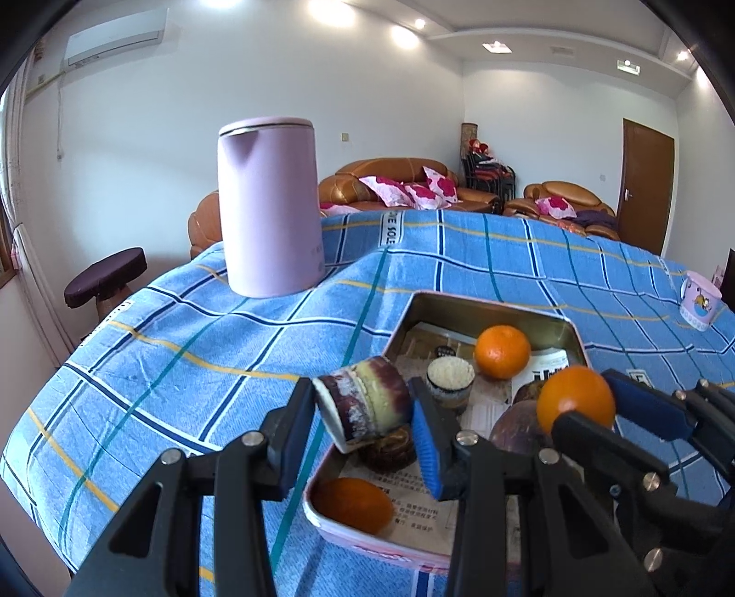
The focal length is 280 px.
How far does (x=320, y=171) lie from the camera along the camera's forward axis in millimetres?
2358

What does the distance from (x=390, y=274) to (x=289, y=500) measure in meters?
0.286

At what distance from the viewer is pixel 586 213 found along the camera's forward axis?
7.825ft

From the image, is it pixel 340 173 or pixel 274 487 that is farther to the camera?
pixel 340 173

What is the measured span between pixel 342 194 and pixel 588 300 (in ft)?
7.271

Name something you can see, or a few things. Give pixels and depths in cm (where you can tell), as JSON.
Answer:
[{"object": "stool", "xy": [105, 280]}, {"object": "small printed cup", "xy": [699, 306]}, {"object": "tall pink kettle", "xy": [269, 206], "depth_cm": 28.6}, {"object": "pink tin tray", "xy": [487, 307], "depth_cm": 22.6}, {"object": "blue checked tablecloth", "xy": [184, 348], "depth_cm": 23.2}]

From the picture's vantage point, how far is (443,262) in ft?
1.204

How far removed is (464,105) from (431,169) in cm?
190.4

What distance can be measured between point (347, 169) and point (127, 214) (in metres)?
1.963

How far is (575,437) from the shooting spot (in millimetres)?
71

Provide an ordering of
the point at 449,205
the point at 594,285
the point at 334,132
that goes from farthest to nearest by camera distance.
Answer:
the point at 449,205, the point at 334,132, the point at 594,285

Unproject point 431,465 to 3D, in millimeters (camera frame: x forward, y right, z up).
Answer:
(74, 22, -46)

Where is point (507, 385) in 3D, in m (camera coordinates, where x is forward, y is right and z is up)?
(0.200, 0.120, -0.058)

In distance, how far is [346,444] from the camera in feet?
0.311

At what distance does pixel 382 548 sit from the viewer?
0.081 metres

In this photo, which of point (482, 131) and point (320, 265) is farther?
point (482, 131)

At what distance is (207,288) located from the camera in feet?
1.098

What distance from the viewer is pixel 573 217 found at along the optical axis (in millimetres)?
2444
